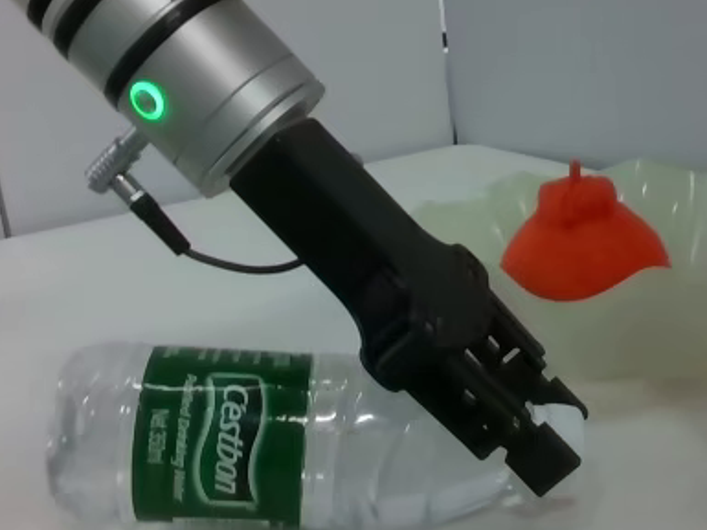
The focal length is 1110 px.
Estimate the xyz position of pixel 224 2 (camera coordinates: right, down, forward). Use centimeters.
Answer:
(-4.1, -8.4, 35.8)

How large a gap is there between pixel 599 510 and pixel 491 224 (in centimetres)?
24.4

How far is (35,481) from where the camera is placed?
0.464 m

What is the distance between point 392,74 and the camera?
1011 mm

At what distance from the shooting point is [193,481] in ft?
1.236

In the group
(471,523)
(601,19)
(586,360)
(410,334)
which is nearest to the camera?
(410,334)

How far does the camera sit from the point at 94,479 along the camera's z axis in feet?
1.250

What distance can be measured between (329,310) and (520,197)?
12.5 centimetres

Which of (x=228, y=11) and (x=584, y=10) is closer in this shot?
(x=228, y=11)

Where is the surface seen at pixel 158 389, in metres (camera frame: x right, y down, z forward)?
(-0.064, 0.041, 0.379)

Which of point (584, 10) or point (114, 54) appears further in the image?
point (584, 10)

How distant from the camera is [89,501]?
0.383 m

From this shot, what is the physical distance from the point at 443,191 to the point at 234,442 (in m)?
0.523

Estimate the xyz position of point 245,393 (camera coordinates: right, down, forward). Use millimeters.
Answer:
(-36, 43, 378)

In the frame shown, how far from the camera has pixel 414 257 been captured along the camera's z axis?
34.4 cm

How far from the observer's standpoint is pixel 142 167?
932mm

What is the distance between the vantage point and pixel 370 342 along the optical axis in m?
0.342

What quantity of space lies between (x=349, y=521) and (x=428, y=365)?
0.078m

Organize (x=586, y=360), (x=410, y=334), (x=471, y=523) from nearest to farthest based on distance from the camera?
(x=410, y=334) → (x=471, y=523) → (x=586, y=360)

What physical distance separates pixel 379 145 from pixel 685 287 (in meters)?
0.605

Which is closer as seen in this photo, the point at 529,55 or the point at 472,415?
the point at 472,415

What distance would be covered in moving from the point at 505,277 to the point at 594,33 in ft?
1.373

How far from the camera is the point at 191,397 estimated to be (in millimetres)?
377
